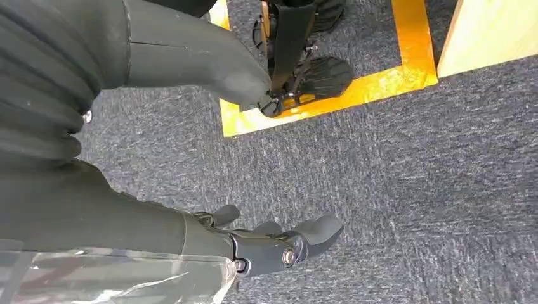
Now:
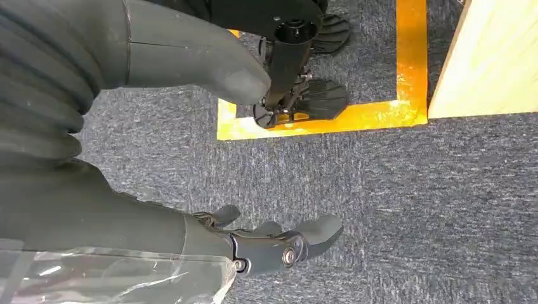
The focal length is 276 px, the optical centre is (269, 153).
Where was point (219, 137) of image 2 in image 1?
[226, 134]
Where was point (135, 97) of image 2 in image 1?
[134, 109]
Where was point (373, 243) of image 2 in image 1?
[402, 213]
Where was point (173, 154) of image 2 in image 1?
[181, 159]
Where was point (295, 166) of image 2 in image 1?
[308, 149]
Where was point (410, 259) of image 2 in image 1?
[443, 224]
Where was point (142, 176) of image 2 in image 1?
[153, 187]
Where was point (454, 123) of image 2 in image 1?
[466, 77]
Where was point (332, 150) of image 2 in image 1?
[344, 127]
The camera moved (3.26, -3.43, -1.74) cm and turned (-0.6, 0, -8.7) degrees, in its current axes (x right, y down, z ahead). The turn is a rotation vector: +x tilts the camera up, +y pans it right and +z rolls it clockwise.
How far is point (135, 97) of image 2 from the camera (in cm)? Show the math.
In image 1: (134, 109)
Lens distortion: small
Corrected for the turn = (134, 109) rotated by (0.6, 0, 8.7) degrees = (142, 86)
Parallax in y = 86 - 97 = -11 px
Pixels from centre = 86 - 153 = -67 px
Depth = (focal length · move down - pixels from centre · move ahead) / parallax = (276 · (-3.43) - (-67) · (-1.74)) / (-11) = (-946.68 - 116.58) / (-11) = -1063.26 / (-11) = 96.7 cm
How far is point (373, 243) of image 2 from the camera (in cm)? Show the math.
In image 1: (402, 213)
Lens distortion: small
Corrected for the turn = (402, 213) rotated by (0.6, 0, 8.7) degrees = (391, 229)
Parallax in x = 391 - 373 = 18 px
Pixels from centre = 391 - 269 = 122 px
Depth = (focal length · move right - pixels from centre · move ahead) / parallax = (276 · 3.26 - 122 · (-1.74)) / 18 = (899.76 - (-212.28)) / 18 = 1112.04 / 18 = 61.8 cm
